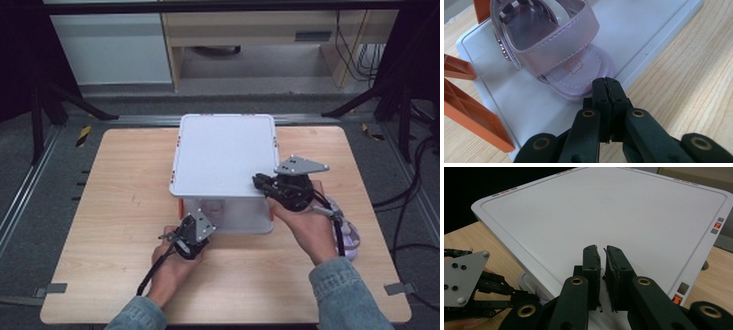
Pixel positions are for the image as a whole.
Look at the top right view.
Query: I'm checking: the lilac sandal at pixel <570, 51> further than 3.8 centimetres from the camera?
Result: yes
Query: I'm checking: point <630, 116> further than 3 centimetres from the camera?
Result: yes
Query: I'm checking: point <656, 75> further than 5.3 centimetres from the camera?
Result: yes
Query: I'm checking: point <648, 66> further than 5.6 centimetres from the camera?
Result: yes
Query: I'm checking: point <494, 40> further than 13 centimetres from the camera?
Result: yes
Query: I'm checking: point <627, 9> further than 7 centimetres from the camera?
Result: yes
